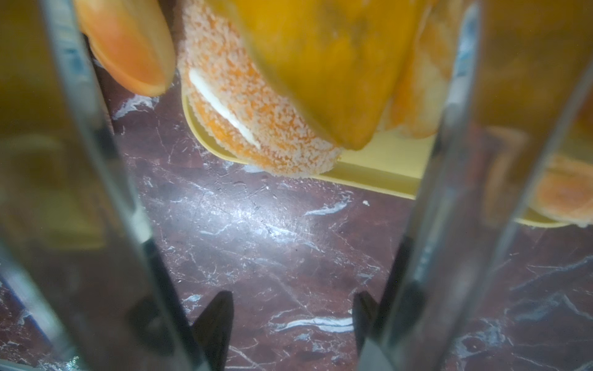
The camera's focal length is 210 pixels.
Prompt: Determine the left-right offset of the yellow tray at column 386, row 168 from the fingertips.
Response: Right 64 mm.

Prompt: Up or down in my own frame, to aim at the yellow tray at column 386, row 168?
Response: Up.

Prompt: How far in the gripper's pointing direction does the yellow tray at column 386, row 168 lie beyond the fingertips?
Response: 71 mm.

